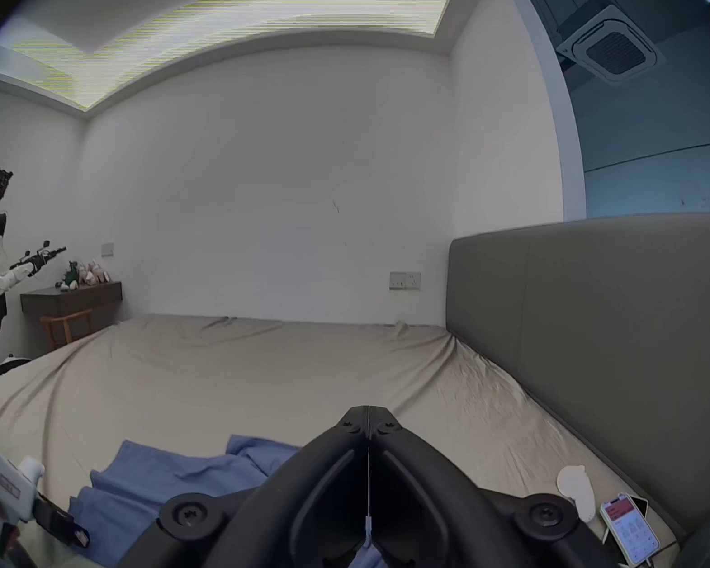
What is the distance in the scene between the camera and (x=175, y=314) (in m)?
1.525

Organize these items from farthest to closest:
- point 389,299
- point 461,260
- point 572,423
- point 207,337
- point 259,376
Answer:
point 389,299 > point 461,260 > point 207,337 > point 259,376 > point 572,423

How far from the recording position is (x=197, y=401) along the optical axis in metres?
0.570

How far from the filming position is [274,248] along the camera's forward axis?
4.693 ft

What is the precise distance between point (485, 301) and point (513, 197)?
47.6 centimetres

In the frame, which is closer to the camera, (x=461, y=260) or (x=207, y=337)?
(x=207, y=337)

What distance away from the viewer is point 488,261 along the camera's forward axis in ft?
3.269

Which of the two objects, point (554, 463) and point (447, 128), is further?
point (447, 128)

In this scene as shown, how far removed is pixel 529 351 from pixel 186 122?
2414 mm

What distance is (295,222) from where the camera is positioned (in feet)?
4.619

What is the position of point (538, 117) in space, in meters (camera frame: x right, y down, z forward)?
(0.662, -0.638, 0.666)

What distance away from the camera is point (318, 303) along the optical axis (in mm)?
1440

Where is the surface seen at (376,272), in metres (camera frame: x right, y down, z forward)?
(0.119, -0.063, 1.398)

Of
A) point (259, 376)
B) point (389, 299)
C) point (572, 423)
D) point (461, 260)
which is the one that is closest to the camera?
point (572, 423)

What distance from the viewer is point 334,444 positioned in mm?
75

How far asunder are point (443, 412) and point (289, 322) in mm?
1058

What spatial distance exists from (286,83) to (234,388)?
1.754m

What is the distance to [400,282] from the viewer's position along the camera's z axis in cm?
138.9

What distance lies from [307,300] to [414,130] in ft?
3.814

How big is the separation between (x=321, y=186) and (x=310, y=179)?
82mm

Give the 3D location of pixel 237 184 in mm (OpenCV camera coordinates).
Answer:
(-720, -618, 1414)

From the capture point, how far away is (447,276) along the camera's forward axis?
4.474ft
